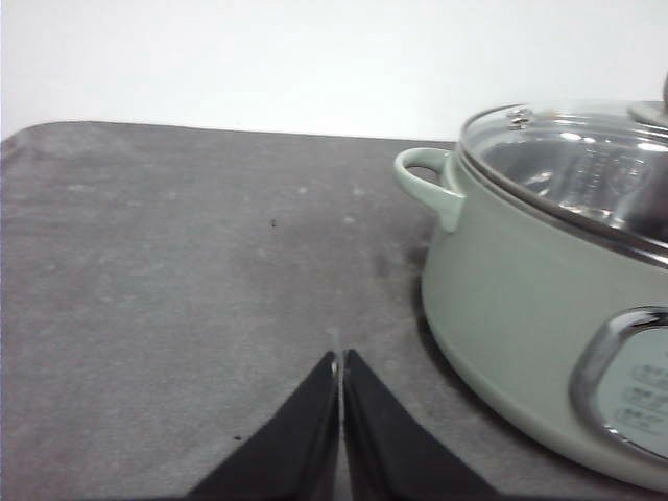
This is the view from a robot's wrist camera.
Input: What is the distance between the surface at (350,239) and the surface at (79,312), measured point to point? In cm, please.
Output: Around 23.6cm, point to point.
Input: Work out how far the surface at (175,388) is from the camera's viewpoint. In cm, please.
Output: Maybe 28.9cm.
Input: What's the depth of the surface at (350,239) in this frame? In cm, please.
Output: 46.3cm from the camera.
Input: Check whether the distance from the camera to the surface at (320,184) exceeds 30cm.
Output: yep
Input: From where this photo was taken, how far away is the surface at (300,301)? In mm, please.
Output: That's 373mm.
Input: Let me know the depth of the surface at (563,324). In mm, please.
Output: Somewhere near 214mm.
